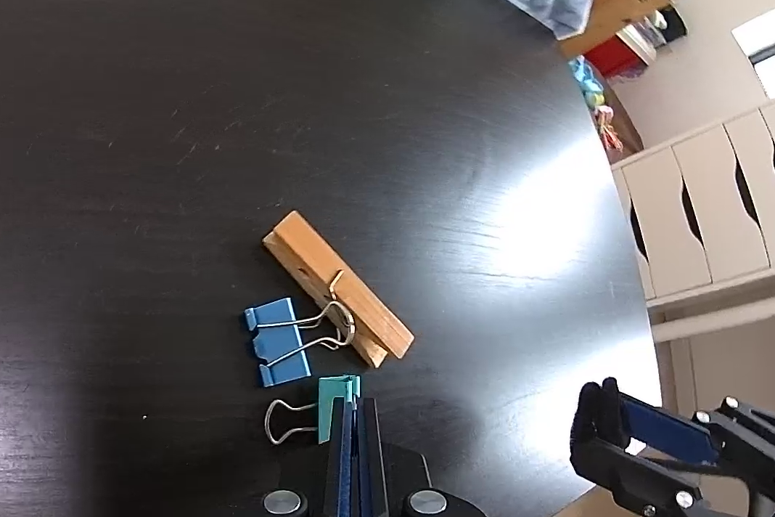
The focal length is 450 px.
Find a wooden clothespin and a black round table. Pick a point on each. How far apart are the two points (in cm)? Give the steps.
Wooden clothespin: pixel (339, 289), depth ≈ 14.7 cm
Black round table: pixel (59, 139), depth ≈ 11.6 cm
Offset across the image ≈ 10.4 cm
Depth offset = 14.7 − 11.6 = 3.1 cm
Total distance = √(offset across the image² + depth offset²) = √(10.4² + 3.1²) = 10.9 cm
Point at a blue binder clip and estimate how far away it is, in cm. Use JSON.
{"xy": [276, 342], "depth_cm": 13.8}
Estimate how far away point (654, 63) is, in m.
1.191
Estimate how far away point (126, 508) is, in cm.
10.7
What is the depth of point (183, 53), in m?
0.146
